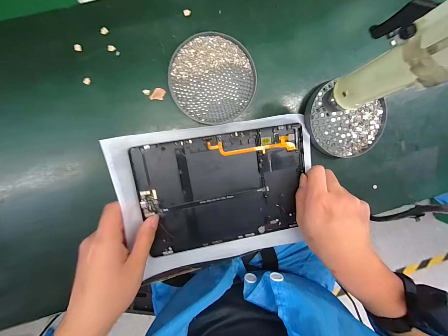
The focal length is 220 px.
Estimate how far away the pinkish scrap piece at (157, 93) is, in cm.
30.6
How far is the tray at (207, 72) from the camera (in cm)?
30.2
